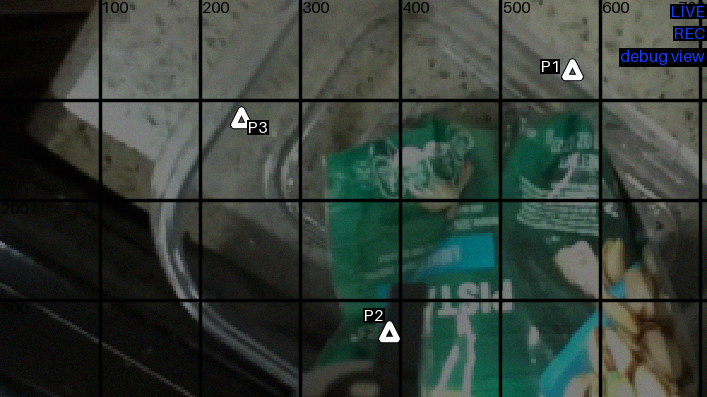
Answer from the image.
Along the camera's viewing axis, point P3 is 33.1 centimetres out.
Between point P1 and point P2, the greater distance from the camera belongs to point P1.
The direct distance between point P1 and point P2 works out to 12.3 centimetres.
